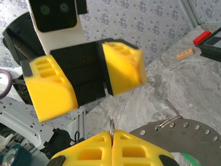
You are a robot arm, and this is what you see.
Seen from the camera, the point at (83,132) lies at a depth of 0.656 metres.
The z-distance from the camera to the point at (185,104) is 0.425 metres.
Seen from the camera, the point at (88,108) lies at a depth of 0.811 metres.
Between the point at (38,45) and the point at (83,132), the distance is 0.523 metres.
